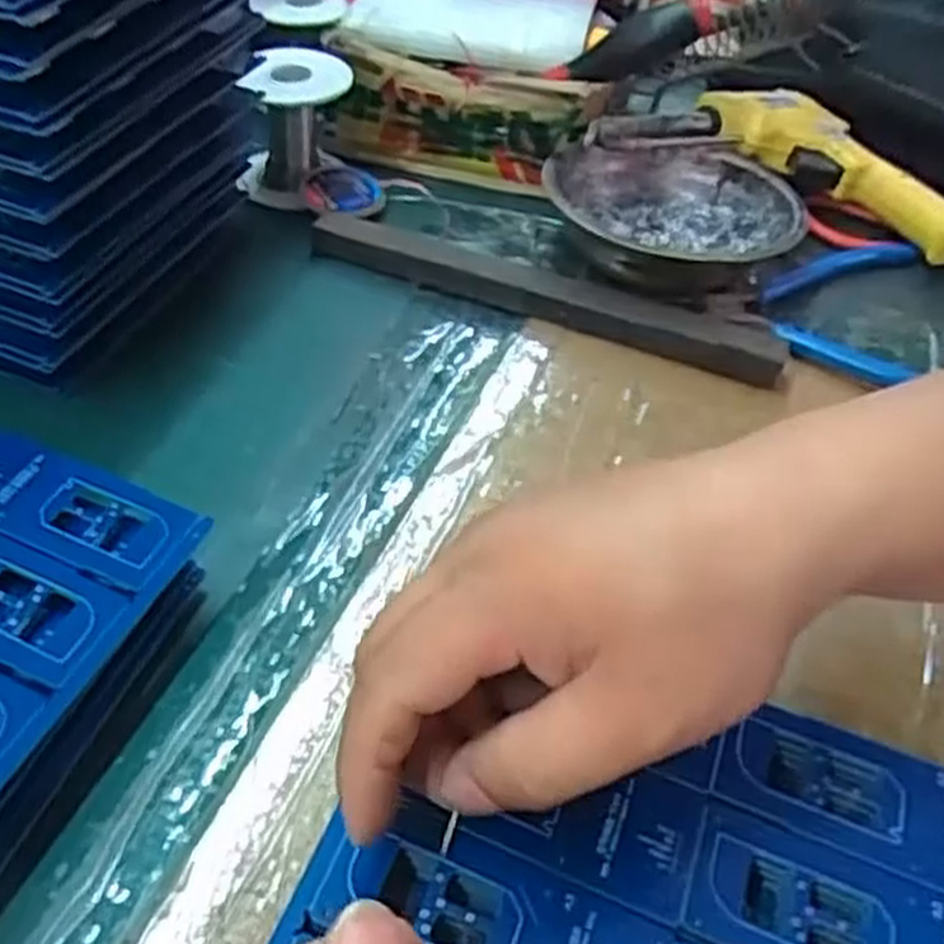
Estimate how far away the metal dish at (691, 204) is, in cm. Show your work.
Endpoints: (552, 204), (803, 204)
Real size ≈ 13.1 cm
Apparent size = 803 − 552 = 251 px
Focal length ≈ 1010 px
Depth = focal length × real size / apparent size = 1010 × 13.1 / 251 = 52.7 cm
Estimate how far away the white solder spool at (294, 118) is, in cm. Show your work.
Endpoints: (315, 48), (257, 204)
Real size ≈ 9.2 cm
Apparent size = √((315 − 257)² + (204 − 48)²) = 166 px
Depth = focal length × real size / apparent size = 1010 × 9.2 / 166 = 56.0 cm
